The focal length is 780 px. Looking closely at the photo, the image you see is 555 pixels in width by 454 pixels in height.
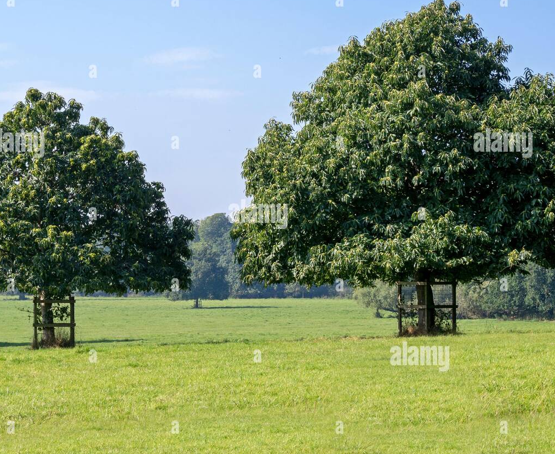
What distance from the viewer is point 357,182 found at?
32.9 m

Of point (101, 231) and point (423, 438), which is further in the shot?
point (101, 231)

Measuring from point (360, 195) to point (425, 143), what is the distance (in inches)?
134

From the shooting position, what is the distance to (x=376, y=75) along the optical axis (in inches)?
1410

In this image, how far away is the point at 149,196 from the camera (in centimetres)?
3611

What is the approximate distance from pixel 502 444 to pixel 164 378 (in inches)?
408

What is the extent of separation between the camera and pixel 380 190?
33.2 metres

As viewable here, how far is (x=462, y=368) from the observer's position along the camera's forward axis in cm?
2283

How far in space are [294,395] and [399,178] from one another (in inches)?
577

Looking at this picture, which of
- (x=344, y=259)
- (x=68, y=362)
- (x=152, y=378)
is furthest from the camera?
(x=344, y=259)

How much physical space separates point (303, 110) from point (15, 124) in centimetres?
1357

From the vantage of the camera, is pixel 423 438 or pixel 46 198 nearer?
pixel 423 438

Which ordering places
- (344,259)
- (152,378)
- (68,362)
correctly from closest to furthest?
(152,378)
(68,362)
(344,259)

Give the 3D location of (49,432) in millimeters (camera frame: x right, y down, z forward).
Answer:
(-5066, 4556, 17150)

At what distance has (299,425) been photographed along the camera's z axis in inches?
672

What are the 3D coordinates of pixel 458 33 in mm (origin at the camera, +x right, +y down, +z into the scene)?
(8167, -8739, 35707)

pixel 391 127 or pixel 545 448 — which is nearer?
pixel 545 448

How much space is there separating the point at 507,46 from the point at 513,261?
1071cm

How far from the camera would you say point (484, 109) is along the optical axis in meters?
33.8

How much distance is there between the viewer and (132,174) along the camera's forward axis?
3580 cm

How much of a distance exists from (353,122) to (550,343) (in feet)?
39.1

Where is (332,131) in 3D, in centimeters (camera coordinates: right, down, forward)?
(246, -426, 3493)

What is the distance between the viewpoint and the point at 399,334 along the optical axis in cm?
3585
